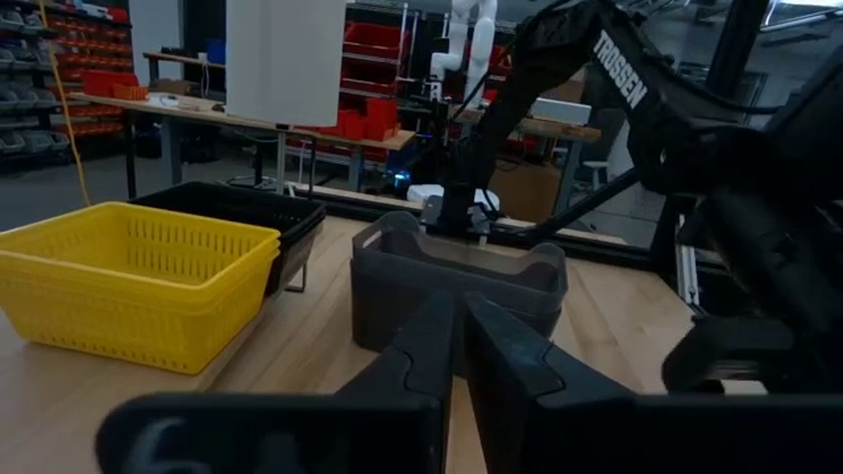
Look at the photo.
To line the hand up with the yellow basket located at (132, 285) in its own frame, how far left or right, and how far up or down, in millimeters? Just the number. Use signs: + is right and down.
(-185, 55)
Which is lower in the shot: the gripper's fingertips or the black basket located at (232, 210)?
the gripper's fingertips
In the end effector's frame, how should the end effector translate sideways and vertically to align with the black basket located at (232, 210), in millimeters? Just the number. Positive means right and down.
(-221, 71)
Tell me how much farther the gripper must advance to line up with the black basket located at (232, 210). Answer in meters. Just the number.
0.350
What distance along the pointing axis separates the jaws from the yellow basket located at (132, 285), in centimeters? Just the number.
13.1
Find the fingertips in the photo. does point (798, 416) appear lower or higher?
lower
